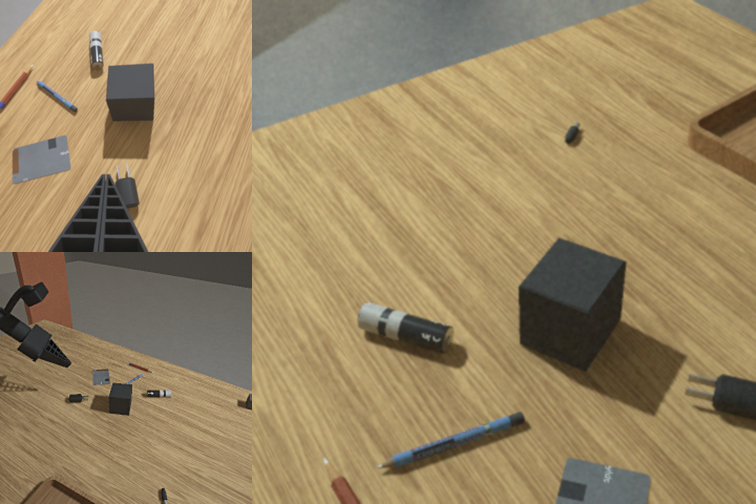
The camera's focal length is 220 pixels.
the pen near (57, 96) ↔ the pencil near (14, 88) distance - 8.2 cm
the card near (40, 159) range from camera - 30.8 cm
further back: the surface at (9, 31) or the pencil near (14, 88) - the surface at (9, 31)
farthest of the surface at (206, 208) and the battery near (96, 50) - the battery near (96, 50)
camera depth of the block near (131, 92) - 27.0 cm
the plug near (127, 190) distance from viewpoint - 26.2 cm
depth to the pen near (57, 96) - 34.3 cm
